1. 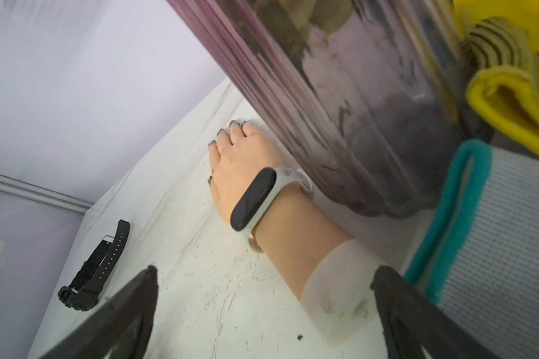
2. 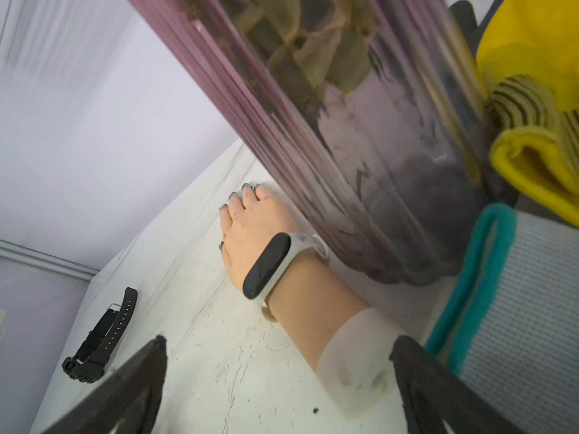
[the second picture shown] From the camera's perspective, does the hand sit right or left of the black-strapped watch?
right
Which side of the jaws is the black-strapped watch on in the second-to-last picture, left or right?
left
